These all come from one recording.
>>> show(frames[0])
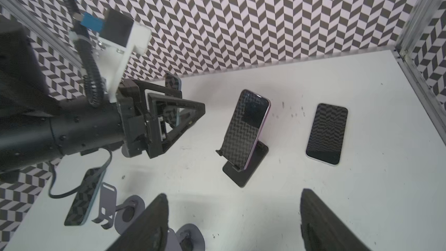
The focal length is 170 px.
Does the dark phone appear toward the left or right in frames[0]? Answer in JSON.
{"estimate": "right"}

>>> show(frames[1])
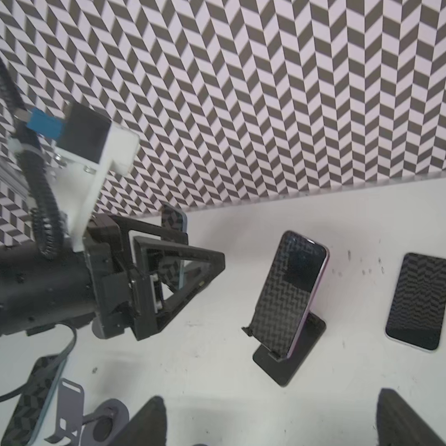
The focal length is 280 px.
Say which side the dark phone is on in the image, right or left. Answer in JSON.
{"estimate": "right"}

